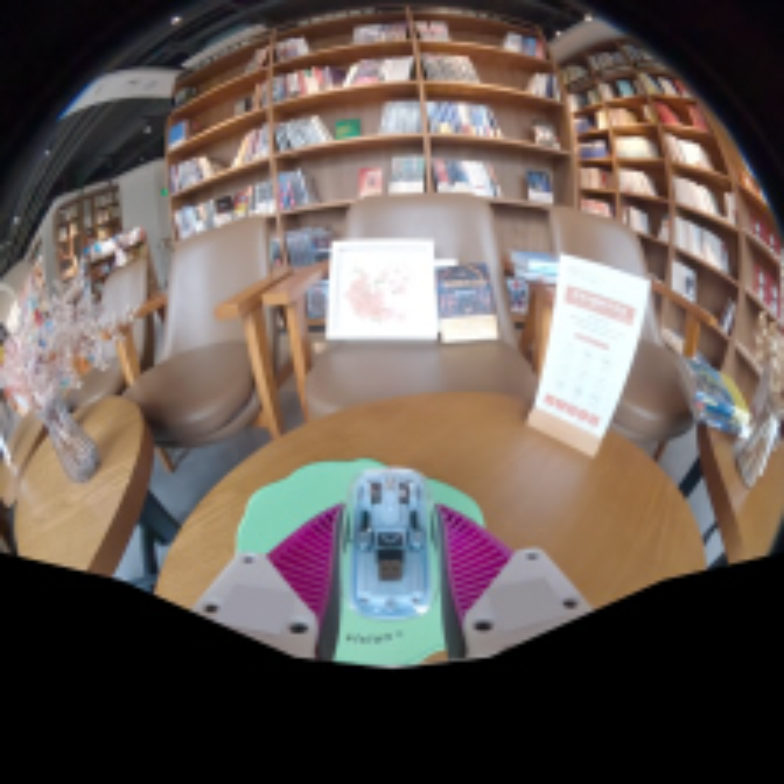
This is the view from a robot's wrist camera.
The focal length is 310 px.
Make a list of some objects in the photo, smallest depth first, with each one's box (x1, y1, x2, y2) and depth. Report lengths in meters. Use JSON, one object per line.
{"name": "white sign with stand", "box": [528, 256, 651, 455], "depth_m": 0.258}
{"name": "green mat", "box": [238, 458, 483, 665], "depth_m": 0.290}
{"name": "brown leather chair", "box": [119, 217, 284, 448], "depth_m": 0.739}
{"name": "book", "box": [438, 262, 497, 343], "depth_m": 0.788}
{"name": "brown leather chair", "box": [304, 192, 536, 420], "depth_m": 0.813}
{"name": "white framed picture", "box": [326, 238, 438, 340], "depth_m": 0.821}
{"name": "book", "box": [525, 172, 553, 203], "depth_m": 1.397}
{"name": "book", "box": [357, 168, 385, 196], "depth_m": 1.594}

